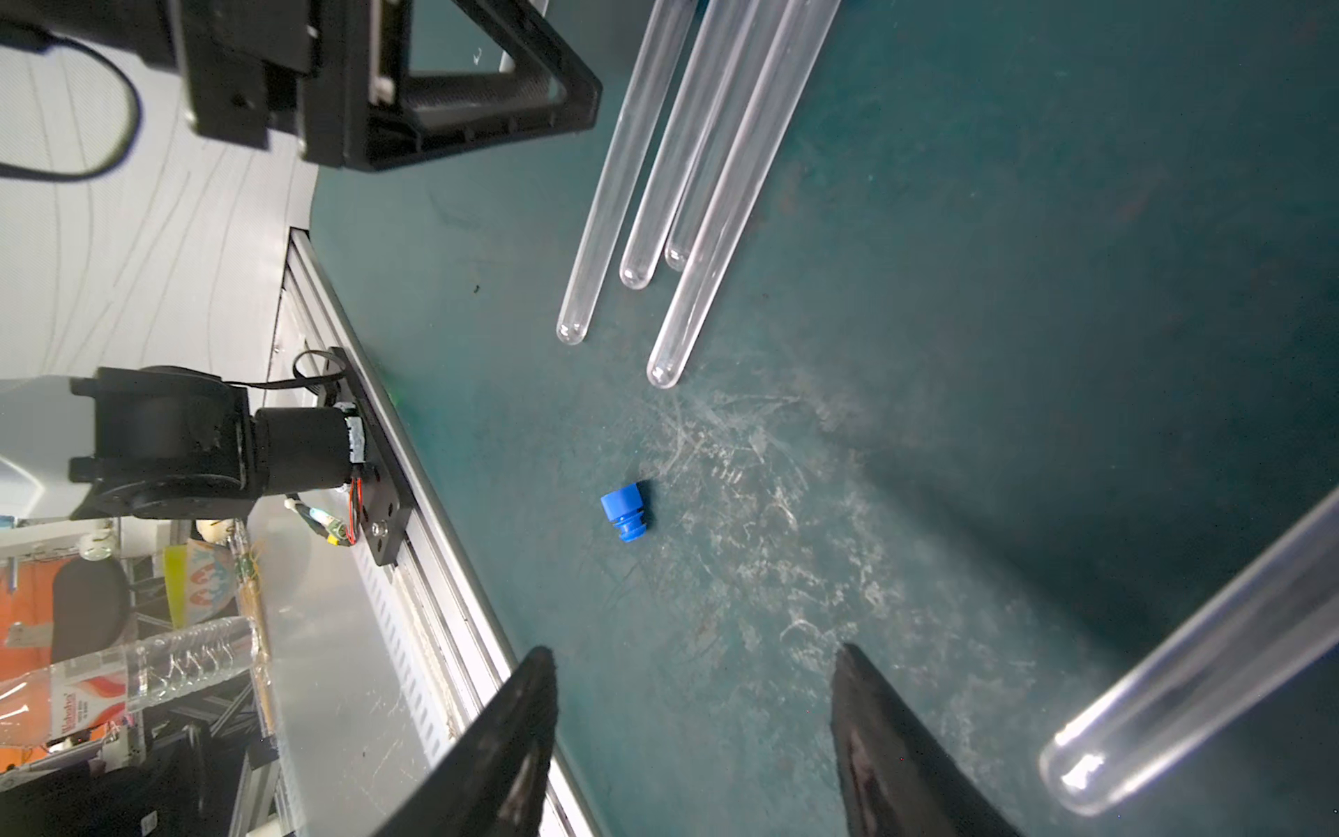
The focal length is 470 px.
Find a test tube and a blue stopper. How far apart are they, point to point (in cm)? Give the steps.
Test tube: at (639, 97), depth ≈ 20.7 cm
Blue stopper: at (621, 503), depth ≈ 20.0 cm
Gap in the image plane ≈ 16.6 cm
Depth gap = 20.7 − 20.0 = 0.7 cm
Distance = √(gap in the image plane² + depth gap²) = √(16.6² + 0.7²) = 16.6 cm
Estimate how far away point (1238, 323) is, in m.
0.101
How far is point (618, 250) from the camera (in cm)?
21.5
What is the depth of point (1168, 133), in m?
0.108
